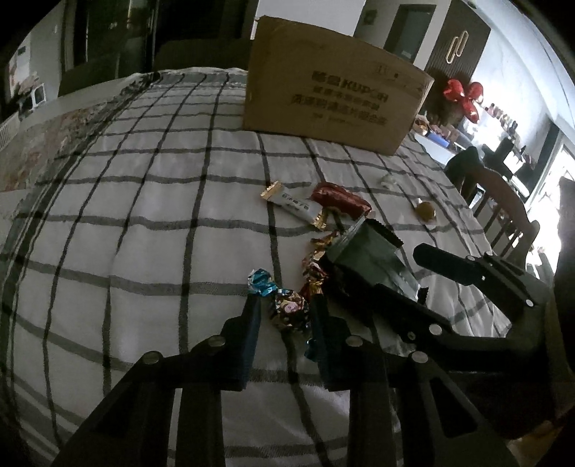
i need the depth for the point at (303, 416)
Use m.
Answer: 0.094 m
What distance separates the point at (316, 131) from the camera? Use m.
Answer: 0.256 m
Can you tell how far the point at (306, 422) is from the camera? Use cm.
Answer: 9.2 cm
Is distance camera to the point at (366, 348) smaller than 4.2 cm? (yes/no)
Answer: No
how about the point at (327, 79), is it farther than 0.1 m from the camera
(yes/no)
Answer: Yes
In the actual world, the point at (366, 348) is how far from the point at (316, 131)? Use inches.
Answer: 10.3 in
